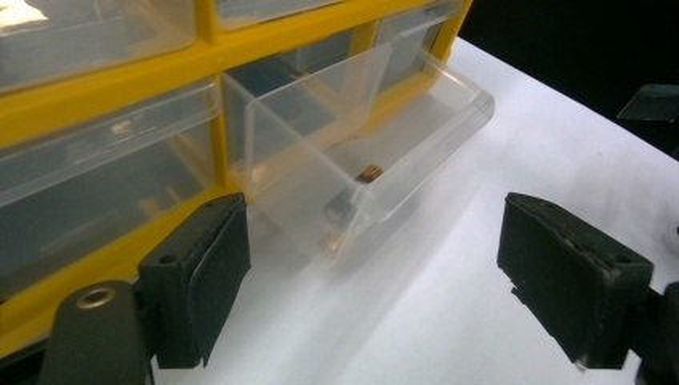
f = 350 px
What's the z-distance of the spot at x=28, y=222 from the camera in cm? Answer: Approx. 13.9 cm
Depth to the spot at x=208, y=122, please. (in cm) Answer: Approx. 17.5 cm
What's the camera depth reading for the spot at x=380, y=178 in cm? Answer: Approx. 14.0 cm
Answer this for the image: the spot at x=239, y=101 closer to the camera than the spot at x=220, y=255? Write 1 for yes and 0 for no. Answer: 0
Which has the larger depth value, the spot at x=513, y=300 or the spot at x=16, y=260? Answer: The spot at x=513, y=300
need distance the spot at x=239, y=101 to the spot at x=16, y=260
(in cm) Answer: Approx. 11.6 cm
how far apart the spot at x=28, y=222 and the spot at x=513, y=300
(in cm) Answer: Approx. 27.3 cm
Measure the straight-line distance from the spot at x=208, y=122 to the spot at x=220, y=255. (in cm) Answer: Approx. 11.6 cm
